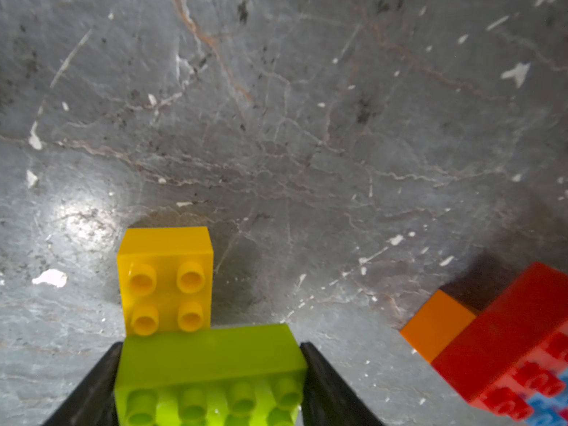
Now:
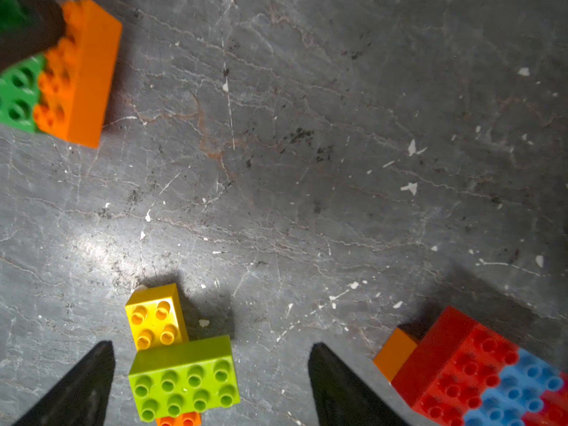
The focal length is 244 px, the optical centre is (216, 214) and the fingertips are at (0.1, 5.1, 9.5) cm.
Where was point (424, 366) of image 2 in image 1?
[492, 347]
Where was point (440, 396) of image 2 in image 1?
[521, 391]
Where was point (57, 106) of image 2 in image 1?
out of view
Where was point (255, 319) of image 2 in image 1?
[249, 300]
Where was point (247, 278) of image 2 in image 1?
[238, 243]
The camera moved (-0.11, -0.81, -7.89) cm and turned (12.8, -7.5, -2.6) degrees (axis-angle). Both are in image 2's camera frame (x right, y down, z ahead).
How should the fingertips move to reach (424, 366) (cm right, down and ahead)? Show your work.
Match in image 1: (492, 347)
Lens distortion: small
Corrected for the turn = (492, 347) rotated by (-12.8, 7.5, 2.6) degrees = (641, 491)
Disparity in x = 641 − 424 = 217 px
Pixels from centre = 641 − 216 = 425 px
Depth = (focal length × move right − pixels from centre × move ahead) ÷ disparity = (244 × (-0.11) − 425 × (-7.89)) ÷ 217 = (-26.84 − (-3353.25)) ÷ 217 = 3326.41 ÷ 217 = 15.3 cm
Right of the camera ≈ 13.2 cm
Down from the camera ≈ 8.9 cm
Offset = (right, down, depth) − fingertips = (13.2, 8.9, 15.3) − (0.1, 5.1, 9.5) = (13.1, 3.8, 5.8) cm
Would closing now pinch that exact spot? no
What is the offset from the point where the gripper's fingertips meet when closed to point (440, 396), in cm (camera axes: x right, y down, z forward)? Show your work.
Match in image 1: (521, 391)
Lens distortion: small
Corrected for the turn = (521, 391) rotated by (-12.8, 7.5, 2.6) degrees = (719, 583)
Disparity in x = 719 − 440 = 279 px
Pixels from centre = 719 − 216 = 503 px
Depth = (focal length × move right − pixels from centre × move ahead) ÷ disparity = (244 × (-0.11) − 503 × (-7.89)) ÷ 279 = (-26.84 − (-3968.67)) ÷ 279 = 3941.83 ÷ 279 = 14.1 cm
Right of the camera ≈ 13.0 cm
Down from the camera ≈ 9.8 cm
Offset = (right, down, depth) − fingertips = (13.0, 9.8, 14.1) − (0.1, 5.1, 9.5) = (12.9, 4.7, 4.6) cm
Would closing now pinch that exact spot? no
